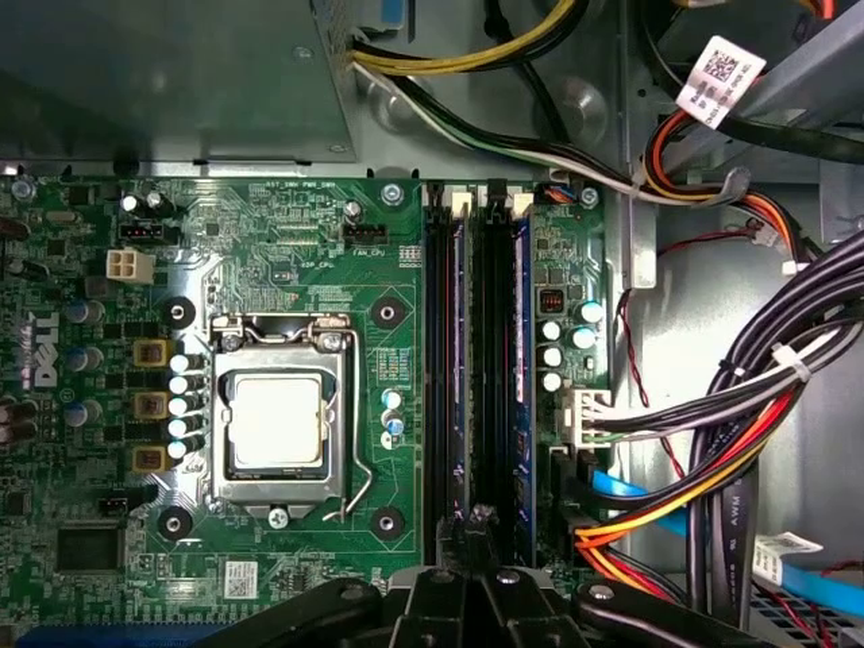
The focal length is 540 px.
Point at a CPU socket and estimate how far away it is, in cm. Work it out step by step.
Position in the image: (284, 381)
Endpoints: (282, 505), (285, 315)
Size in the image = √((285 - 282)² + (505 - 315)²) = 190 px
Actual size ≈ 6.7 cm
Depth = focal length × actual size / size in the image = 540 × 6.7 / 190 = 19.0 cm
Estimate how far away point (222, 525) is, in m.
0.189
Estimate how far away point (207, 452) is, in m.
0.188
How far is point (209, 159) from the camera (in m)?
0.200
